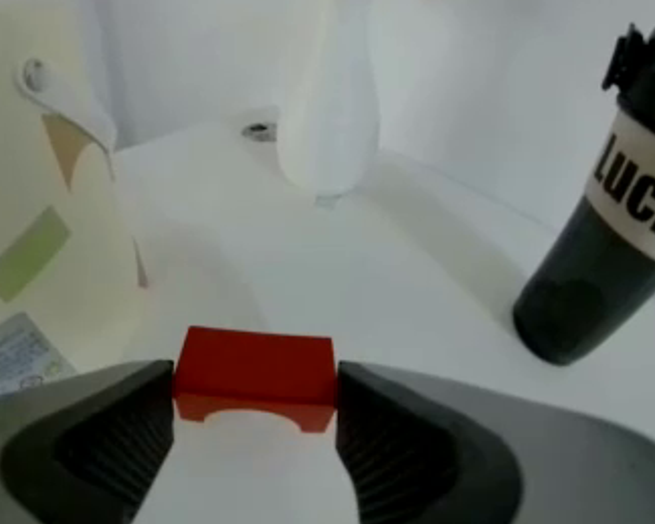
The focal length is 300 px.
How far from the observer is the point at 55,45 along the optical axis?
0.061 m

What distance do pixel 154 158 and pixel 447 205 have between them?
0.345m

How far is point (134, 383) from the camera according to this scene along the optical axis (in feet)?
0.231

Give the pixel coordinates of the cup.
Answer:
(637, 205)

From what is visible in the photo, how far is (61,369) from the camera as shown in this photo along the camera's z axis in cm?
11.1

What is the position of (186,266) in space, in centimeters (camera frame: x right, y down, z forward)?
(-10.6, 0.5, 21.6)

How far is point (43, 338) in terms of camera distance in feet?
0.311

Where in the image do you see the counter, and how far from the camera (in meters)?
(417, 266), 0.255 meters

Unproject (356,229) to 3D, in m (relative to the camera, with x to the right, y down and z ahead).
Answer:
(0.027, -0.028, 0.275)

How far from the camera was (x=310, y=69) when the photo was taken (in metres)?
0.222

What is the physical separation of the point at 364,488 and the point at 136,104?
1.168 m

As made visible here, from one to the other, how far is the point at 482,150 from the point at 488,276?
152 mm

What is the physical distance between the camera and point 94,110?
3.79 inches

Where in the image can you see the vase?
(334, 106)

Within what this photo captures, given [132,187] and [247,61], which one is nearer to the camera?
[132,187]

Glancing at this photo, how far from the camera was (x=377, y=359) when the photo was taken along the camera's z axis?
0.193 m

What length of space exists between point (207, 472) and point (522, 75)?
0.396m

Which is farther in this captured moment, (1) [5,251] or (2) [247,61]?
(2) [247,61]

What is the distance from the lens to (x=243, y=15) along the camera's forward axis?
397 mm

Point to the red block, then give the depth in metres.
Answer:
[253, 369], 0.099 metres
